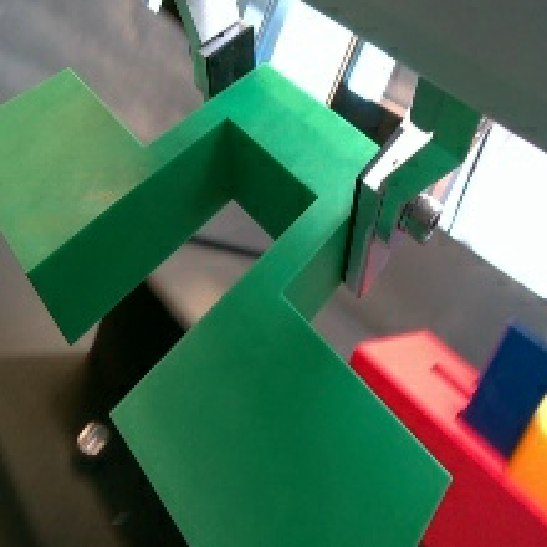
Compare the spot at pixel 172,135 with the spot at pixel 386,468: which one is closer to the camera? Going with the spot at pixel 386,468.
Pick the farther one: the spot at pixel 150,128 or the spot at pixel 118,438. the spot at pixel 150,128
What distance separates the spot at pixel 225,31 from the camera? The camera is 0.143 meters from the spot at pixel 225,31.
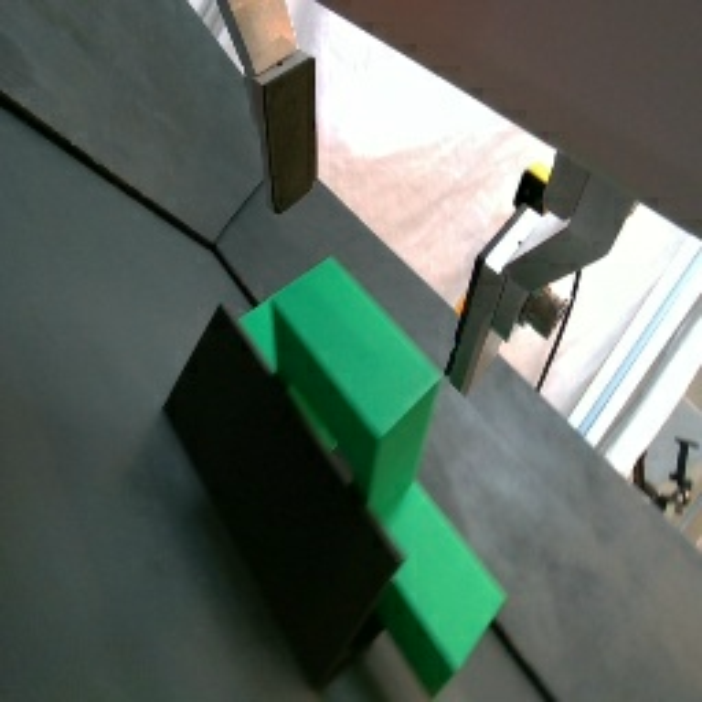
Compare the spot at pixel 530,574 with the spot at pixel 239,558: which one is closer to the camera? Going with the spot at pixel 239,558.
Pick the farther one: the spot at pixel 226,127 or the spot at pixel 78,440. the spot at pixel 226,127
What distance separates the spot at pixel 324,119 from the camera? The camera is 0.745 meters from the spot at pixel 324,119.
